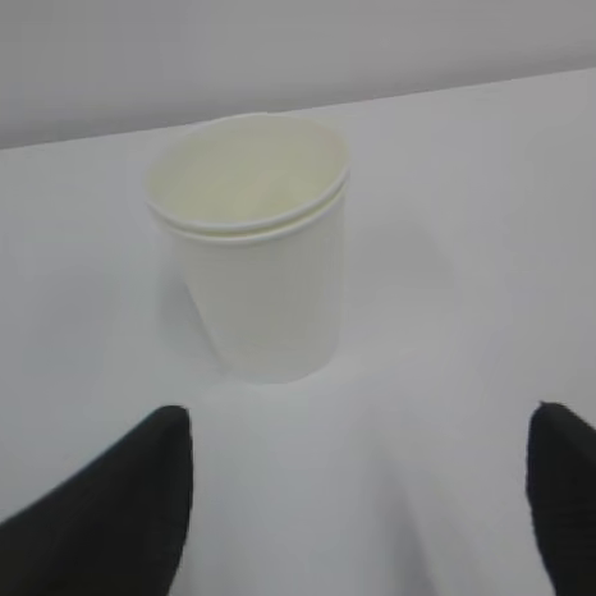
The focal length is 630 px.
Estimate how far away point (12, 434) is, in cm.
23.7
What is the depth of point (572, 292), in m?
0.281
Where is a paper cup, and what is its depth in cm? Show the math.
Position in the image: (244, 192)
Edges: (236, 375), (250, 116)
Apparent span = sqrt((250 - 236)^2 + (375 - 116)^2) = 259 px
Real span ≈ 10.1 cm
Depth = focal length * real span / apparent span = 630 * 10.1 / 259 = 24.6 cm
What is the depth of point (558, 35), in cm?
47.0
